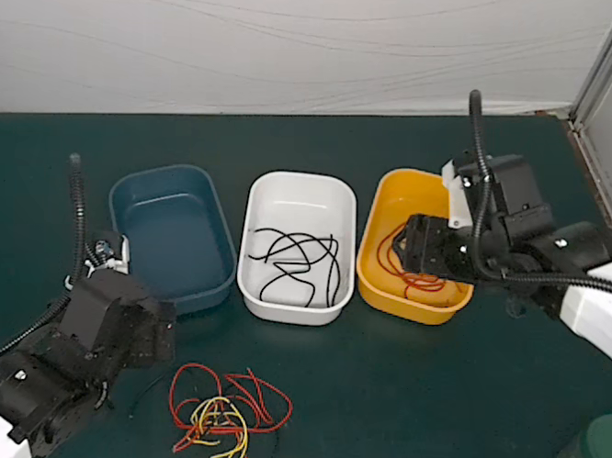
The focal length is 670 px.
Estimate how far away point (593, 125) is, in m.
1.26
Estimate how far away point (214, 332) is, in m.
0.97
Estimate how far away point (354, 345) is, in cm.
95.3
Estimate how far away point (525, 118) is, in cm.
126.0
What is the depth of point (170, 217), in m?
1.08
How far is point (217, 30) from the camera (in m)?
1.12
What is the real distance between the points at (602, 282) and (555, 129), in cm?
79.4
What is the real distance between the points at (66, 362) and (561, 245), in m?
0.44
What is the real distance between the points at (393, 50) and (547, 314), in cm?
69.3
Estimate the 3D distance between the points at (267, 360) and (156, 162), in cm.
35.2
